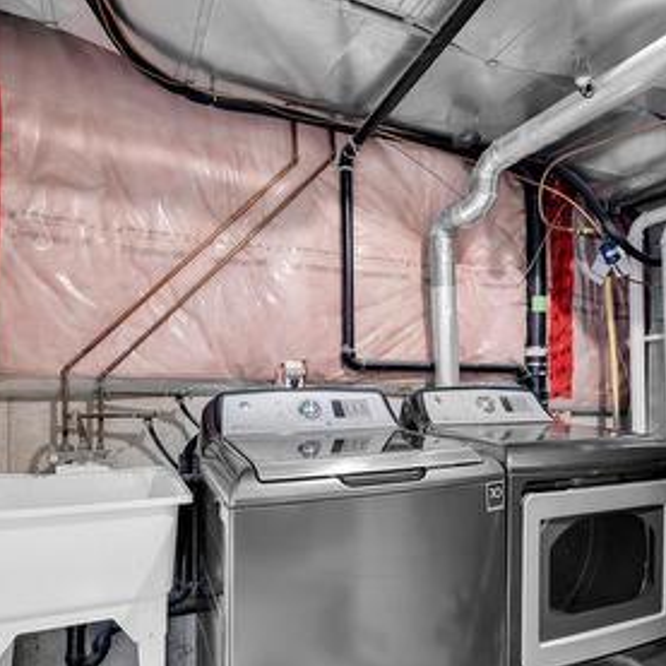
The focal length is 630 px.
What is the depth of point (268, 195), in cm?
215.9
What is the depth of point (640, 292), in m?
2.703
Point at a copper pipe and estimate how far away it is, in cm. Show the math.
Position in the image: (169, 280)
Endpoints: (58, 397), (299, 140)
Apparent span = sqrt((299 - 58)**2 + (397 - 140)**2) = 352 px
Physical span ~ 102.3 cm
Distance from the camera = focal length * physical span / apparent span = 630 * 102.3 / 352 = 183.1 cm
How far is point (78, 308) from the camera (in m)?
1.877
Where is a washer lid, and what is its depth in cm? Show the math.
Position in the image: (349, 453)
Endpoints: (232, 446), (482, 458)
Apparent span = sqrt((482 - 232)**2 + (458 - 446)**2) = 250 px
Physical span ~ 57.7 cm
Distance from the camera = focal length * physical span / apparent span = 630 * 57.7 / 250 = 145.4 cm
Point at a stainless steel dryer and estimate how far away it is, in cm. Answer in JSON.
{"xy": [580, 580], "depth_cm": 167.7}
